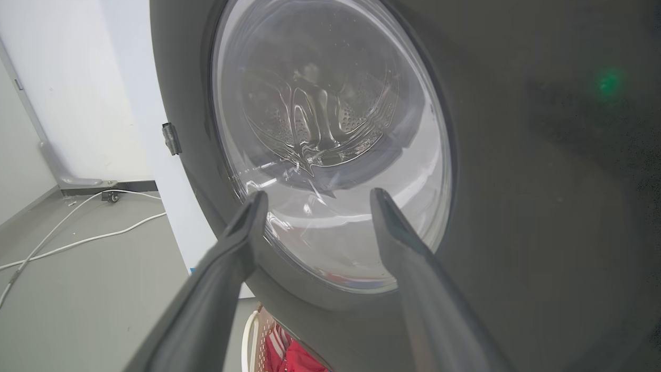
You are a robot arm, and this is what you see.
1. Calculate the distance from the surface at (248, 304) to the surface at (74, 42).
[a] 0.984 meters [b] 0.562 meters
a
2. For the surface at (171, 123) and the surface at (124, 322), whose distance to the camera is larger?
[a] the surface at (171, 123) [b] the surface at (124, 322)
b
3. What's the distance from my viewpoint to the surface at (248, 304)?
[a] 0.635 meters [b] 0.310 meters
a
4. Checking: how far is the surface at (96, 121) from my camera right now?
[a] 0.572 meters [b] 0.358 meters [c] 1.457 meters [d] 0.913 meters
d
